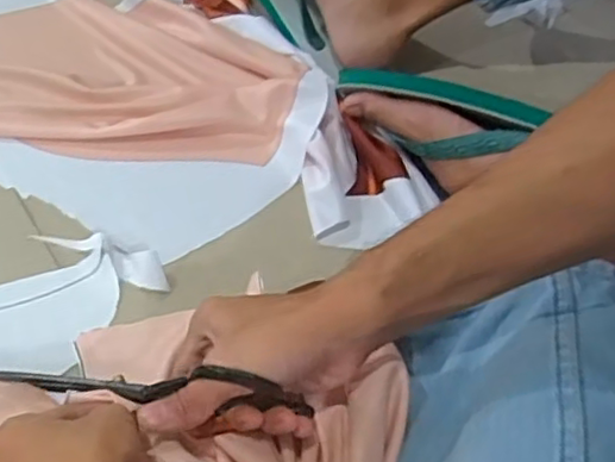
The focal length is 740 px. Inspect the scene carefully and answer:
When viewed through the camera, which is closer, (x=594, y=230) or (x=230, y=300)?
(x=594, y=230)

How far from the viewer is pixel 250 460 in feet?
1.49

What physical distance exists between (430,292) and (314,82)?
292mm

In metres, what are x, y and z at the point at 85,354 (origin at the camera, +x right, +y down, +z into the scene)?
(-0.158, 0.087, 0.513)

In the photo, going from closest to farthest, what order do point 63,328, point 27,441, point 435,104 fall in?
point 27,441 → point 63,328 → point 435,104

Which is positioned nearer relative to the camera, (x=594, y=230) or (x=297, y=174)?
(x=594, y=230)

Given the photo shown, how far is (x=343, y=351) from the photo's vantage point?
0.44 metres

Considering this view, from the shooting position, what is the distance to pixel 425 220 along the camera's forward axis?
43.5cm

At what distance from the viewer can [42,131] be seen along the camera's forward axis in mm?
648

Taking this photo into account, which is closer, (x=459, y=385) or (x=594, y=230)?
(x=594, y=230)

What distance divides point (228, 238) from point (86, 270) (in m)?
0.12

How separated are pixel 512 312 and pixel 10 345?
342 millimetres

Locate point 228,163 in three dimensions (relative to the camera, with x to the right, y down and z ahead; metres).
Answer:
(-0.070, -0.060, 0.645)

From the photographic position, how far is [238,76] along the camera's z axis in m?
0.69

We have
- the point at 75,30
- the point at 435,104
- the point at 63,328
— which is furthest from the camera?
the point at 75,30

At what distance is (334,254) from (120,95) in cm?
25.9

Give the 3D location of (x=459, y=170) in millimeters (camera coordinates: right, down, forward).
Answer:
(115, -48, 596)

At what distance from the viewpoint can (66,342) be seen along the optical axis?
0.52 m

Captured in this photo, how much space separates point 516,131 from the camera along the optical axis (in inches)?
22.99

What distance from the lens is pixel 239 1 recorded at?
2.638ft

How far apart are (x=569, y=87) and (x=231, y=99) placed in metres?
0.33

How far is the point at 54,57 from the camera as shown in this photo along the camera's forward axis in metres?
0.71

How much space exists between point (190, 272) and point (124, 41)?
11.92 inches
